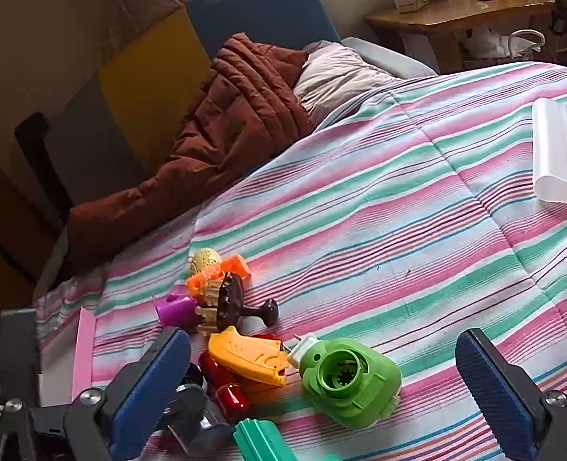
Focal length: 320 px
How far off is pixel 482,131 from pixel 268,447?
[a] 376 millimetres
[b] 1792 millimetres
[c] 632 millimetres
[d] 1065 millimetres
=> [a] 376 millimetres
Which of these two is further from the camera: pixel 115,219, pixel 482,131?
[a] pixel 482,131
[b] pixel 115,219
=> [b] pixel 115,219
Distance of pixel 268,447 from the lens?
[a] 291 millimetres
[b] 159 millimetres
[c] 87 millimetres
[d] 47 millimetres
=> [b] 159 millimetres
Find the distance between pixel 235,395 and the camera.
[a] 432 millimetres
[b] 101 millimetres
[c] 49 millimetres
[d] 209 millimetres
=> [d] 209 millimetres
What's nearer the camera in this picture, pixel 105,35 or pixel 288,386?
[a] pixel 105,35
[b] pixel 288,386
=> [b] pixel 288,386
